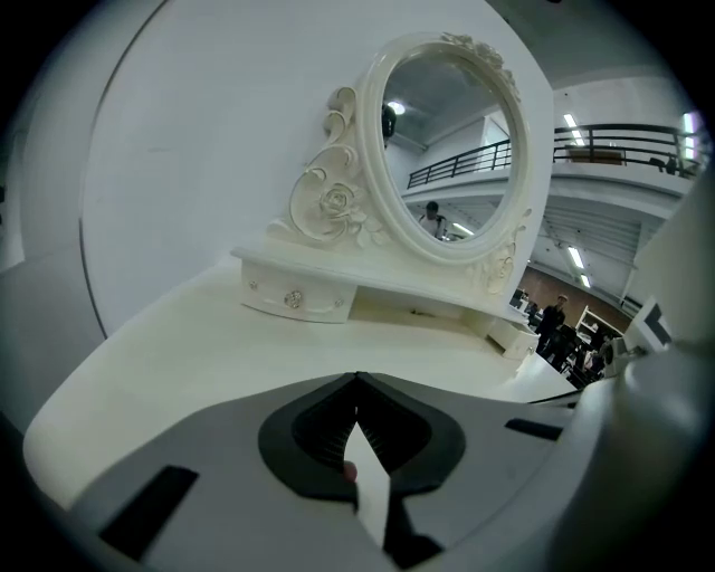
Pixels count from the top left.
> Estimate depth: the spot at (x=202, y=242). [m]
~0.292 meters
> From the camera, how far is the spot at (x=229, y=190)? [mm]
~270 millimeters
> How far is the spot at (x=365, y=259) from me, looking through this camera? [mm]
~354 millimeters
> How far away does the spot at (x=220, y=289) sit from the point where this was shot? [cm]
~24.6 centimeters
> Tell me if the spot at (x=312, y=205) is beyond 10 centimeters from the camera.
yes
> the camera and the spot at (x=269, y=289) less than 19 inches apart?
yes
